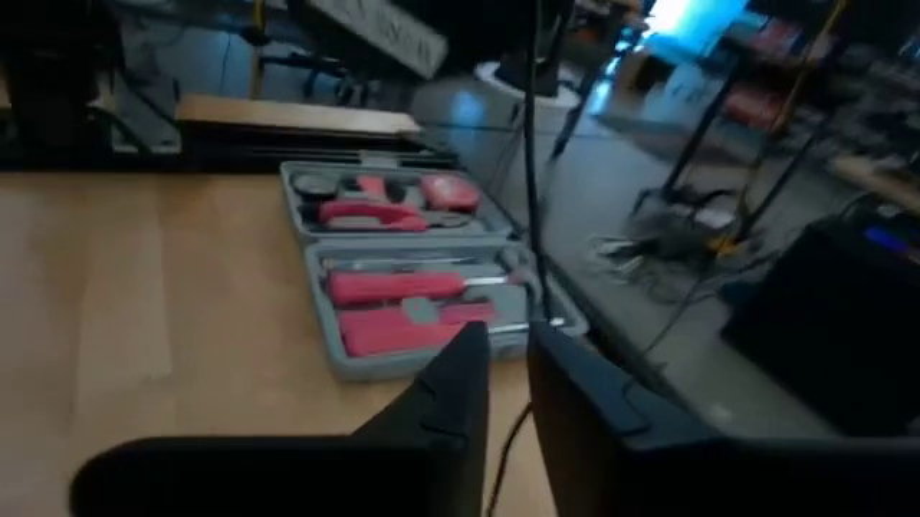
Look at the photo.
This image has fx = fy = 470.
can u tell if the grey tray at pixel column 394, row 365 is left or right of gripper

left

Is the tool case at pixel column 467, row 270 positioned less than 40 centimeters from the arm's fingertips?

yes

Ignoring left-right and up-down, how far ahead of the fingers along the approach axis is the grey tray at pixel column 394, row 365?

15.5 centimeters

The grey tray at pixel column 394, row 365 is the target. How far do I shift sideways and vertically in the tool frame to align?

5.4 centimeters to the left, then 10.9 centimeters down

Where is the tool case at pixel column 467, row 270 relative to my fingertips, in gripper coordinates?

0.8 centimeters to the left, then 9.1 centimeters down, then 27.1 centimeters forward

